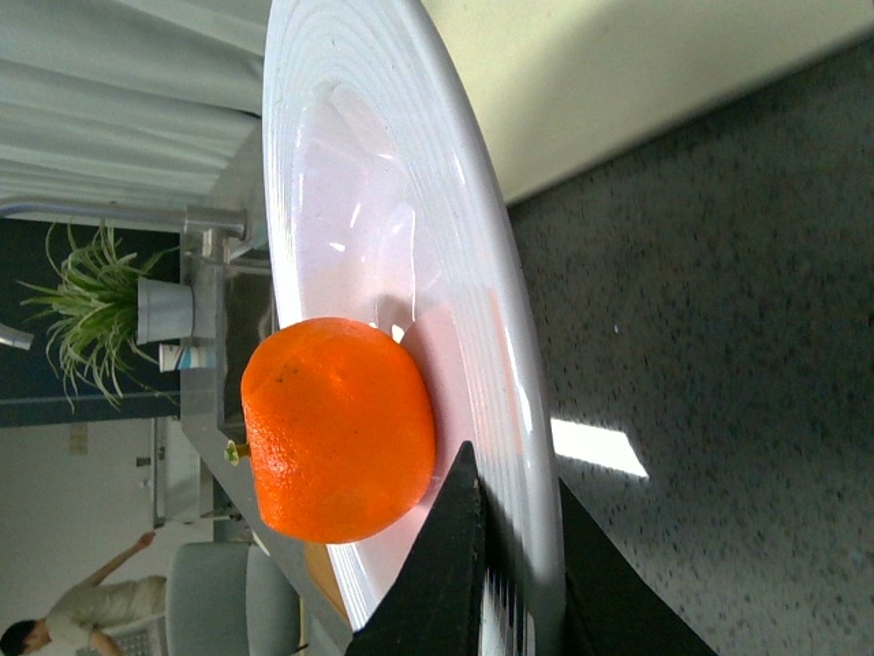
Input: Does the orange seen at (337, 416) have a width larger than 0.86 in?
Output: yes
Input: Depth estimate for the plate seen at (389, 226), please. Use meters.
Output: 0.169 m
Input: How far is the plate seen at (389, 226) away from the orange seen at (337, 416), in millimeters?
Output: 62 mm
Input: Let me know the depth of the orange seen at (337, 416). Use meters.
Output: 0.144 m
